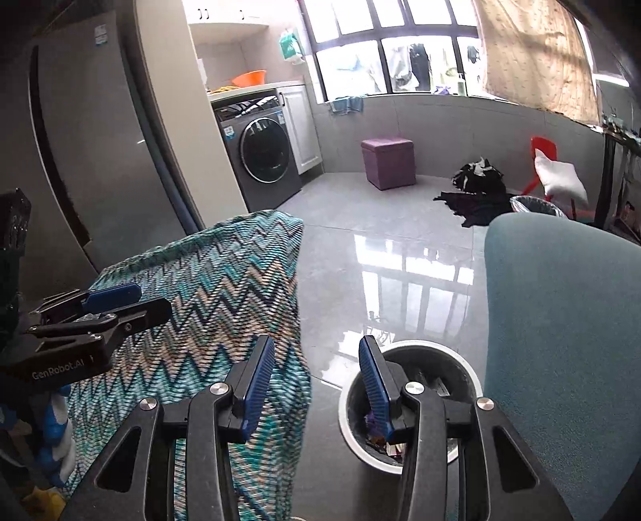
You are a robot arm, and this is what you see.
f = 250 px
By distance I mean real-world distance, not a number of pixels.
The direct distance between point (422, 141) and point (236, 103) works out to 1.376 m.
The direct distance between point (499, 368) and point (303, 333) works out to 0.657 m.
The direct distance between point (212, 215) and point (261, 247) works out to 1.040 m.
